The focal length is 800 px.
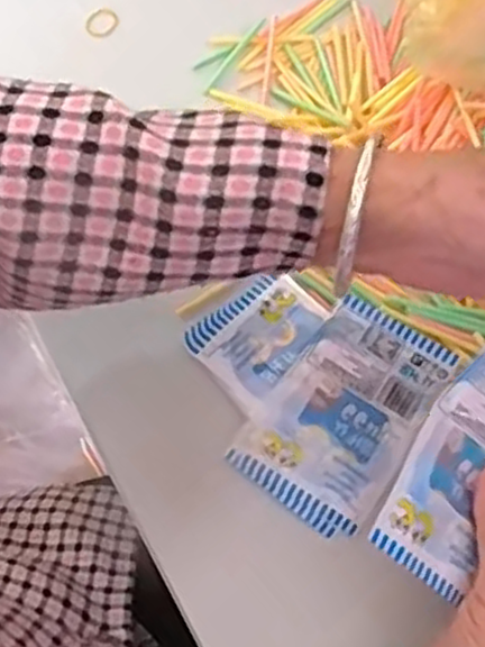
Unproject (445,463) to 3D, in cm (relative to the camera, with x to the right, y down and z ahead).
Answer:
(8.4, 5.8, 33.2)

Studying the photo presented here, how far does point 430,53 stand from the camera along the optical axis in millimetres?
450

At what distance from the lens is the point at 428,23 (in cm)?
44.6

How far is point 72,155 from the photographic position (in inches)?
11.95

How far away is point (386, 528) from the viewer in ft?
1.007

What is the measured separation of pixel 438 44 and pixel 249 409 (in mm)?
227

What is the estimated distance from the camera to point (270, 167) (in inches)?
11.73

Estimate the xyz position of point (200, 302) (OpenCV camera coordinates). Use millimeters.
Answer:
(-23, -11, 429)

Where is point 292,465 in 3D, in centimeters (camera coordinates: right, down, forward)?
(2.4, 6.9, 38.6)

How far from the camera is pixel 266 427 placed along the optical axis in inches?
15.43

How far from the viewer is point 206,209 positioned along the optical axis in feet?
0.980

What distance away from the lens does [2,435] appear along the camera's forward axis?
105.7cm

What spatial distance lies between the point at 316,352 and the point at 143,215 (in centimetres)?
13.7

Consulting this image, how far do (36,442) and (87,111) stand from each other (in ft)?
2.680

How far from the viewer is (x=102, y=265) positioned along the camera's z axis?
1.048 feet

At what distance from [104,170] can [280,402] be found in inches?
5.96

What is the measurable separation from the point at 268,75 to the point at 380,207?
234 millimetres
